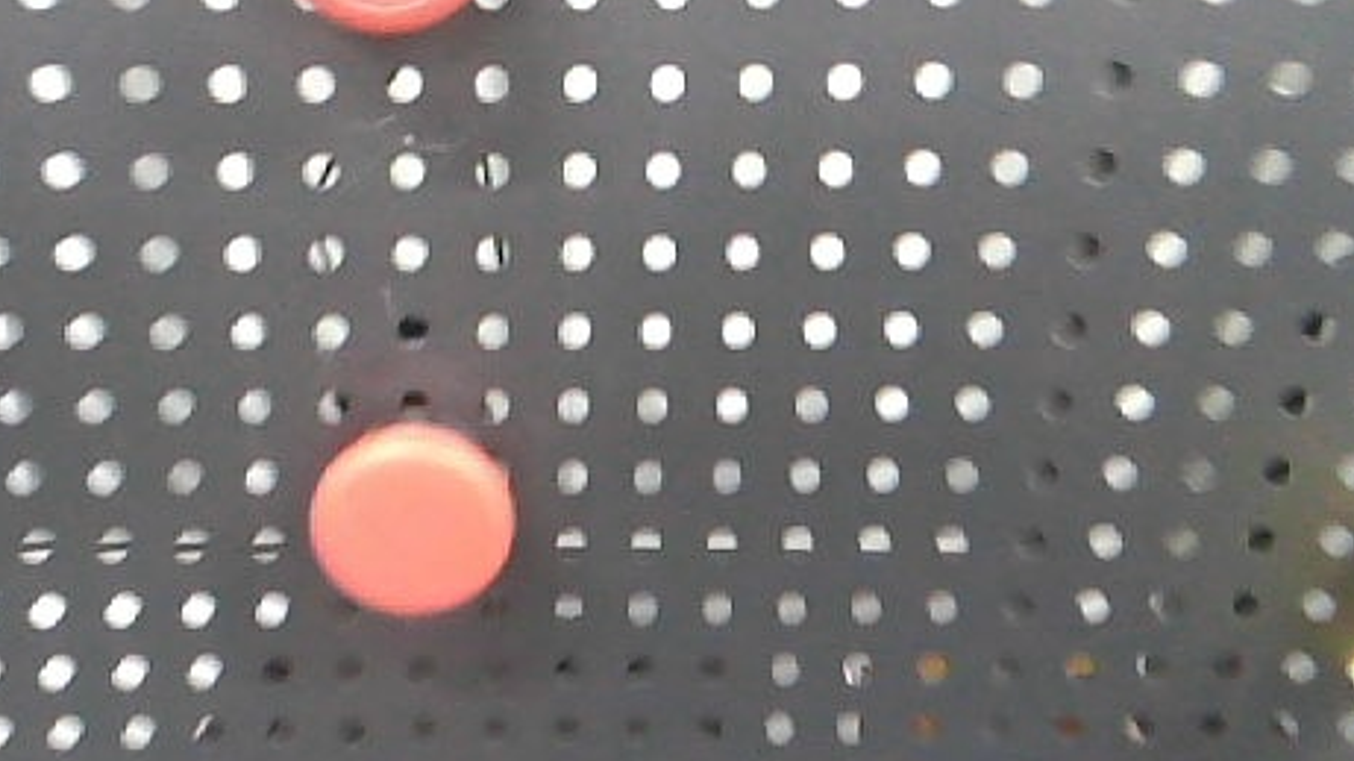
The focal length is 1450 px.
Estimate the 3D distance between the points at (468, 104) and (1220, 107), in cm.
13.7
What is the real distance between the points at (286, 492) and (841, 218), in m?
0.12
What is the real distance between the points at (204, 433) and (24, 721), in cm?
8.4
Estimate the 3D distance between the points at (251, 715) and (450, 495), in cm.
8.4
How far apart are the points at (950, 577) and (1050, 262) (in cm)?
7.0
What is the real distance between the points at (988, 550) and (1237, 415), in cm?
5.5
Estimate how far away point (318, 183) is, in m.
0.27
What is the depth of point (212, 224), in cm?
27.2
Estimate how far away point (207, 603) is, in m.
0.31
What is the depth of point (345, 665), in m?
0.32
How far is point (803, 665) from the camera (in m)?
0.32
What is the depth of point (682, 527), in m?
0.30
